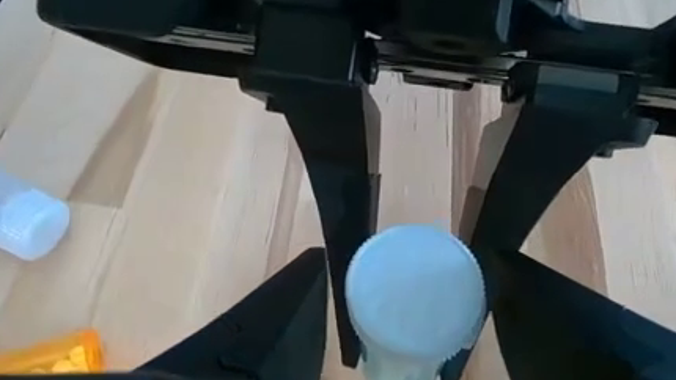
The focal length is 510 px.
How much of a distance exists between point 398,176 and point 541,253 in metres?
0.092

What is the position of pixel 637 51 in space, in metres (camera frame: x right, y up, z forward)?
(0.072, 0.033, 0.116)

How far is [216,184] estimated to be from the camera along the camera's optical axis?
0.965ft

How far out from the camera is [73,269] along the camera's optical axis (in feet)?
0.874

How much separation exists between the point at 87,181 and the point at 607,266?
29.6cm

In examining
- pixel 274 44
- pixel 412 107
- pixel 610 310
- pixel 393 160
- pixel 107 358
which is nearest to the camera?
pixel 610 310

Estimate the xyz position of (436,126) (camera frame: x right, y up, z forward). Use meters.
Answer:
(0.063, 0.041, 0.321)

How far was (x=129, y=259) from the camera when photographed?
0.885ft

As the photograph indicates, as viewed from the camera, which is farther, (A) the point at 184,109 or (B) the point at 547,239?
(A) the point at 184,109

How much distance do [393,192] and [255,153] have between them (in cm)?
8.5

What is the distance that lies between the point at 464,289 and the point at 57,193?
26.1 centimetres

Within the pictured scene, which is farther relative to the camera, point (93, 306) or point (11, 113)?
point (11, 113)

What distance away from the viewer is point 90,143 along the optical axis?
0.999 feet

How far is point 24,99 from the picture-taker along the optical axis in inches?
12.51

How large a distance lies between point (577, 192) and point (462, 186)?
0.233 ft

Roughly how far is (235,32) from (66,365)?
0.192 meters

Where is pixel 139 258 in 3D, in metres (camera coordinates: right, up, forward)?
(-0.103, -0.035, 0.270)

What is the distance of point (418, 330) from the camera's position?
0.093 metres

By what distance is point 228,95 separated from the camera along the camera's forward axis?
12.88 inches

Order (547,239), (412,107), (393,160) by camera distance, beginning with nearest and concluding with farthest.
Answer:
(547,239)
(393,160)
(412,107)

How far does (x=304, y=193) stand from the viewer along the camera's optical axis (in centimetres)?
29.4

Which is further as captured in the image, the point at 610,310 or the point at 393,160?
the point at 393,160

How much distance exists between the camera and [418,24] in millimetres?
105
